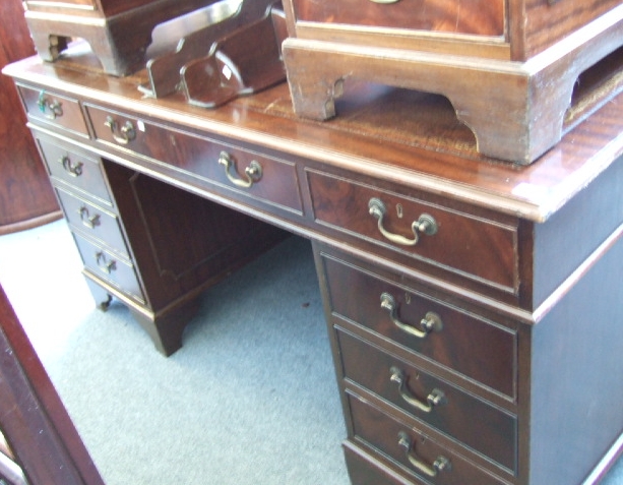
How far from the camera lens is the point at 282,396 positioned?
173 centimetres

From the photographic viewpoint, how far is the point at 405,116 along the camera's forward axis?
1021 millimetres

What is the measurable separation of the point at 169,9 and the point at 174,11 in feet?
0.04

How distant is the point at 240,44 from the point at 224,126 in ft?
0.71

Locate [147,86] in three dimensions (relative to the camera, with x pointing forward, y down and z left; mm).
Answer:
(1372, -325, 342)

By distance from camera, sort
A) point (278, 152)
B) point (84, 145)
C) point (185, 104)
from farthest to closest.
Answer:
point (84, 145) → point (185, 104) → point (278, 152)

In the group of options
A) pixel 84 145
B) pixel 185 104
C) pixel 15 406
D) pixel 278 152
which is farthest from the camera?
pixel 84 145

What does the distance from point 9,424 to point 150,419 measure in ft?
2.93

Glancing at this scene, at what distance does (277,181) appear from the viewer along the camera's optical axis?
1107 mm

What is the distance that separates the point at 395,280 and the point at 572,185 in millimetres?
333

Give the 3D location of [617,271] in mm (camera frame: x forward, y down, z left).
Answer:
(1054, 47, -491)

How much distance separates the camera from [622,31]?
2.98 ft

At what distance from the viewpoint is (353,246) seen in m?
1.04

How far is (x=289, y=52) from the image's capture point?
103cm

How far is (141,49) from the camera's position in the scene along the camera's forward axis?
5.03ft

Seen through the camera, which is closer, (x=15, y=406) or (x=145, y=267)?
(x=15, y=406)

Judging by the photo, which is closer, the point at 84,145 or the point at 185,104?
the point at 185,104

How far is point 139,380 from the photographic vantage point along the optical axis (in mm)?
1881

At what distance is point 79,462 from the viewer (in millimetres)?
975

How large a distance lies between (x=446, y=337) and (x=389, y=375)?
0.20m

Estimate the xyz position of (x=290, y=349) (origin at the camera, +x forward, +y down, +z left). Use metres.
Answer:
(1.88, 0.31, 0.06)

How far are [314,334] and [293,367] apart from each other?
0.14 meters

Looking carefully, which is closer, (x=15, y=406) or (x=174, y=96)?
(x=15, y=406)
